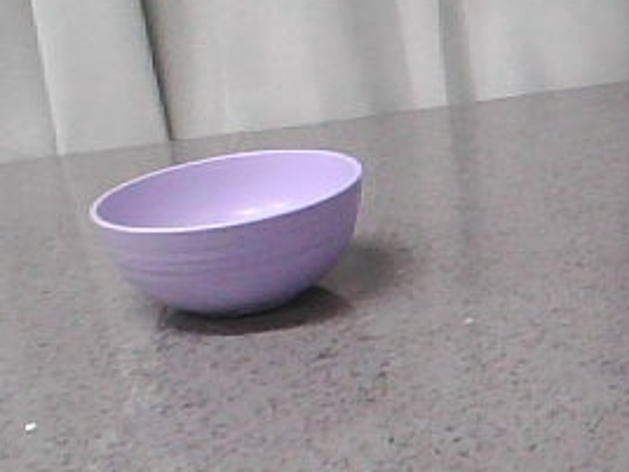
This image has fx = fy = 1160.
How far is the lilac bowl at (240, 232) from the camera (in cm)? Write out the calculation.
Actual span ~ 11.3 cm
Edge pixels: (106, 232), (350, 232)
Span in pixels = 350 - 106 = 244 px
Depth = focal length * actual span / span in pixels = 1160 * 11.3 / 244 = 53.7 cm
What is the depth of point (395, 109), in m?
0.980
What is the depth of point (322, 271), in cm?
55.6
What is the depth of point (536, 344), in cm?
48.6
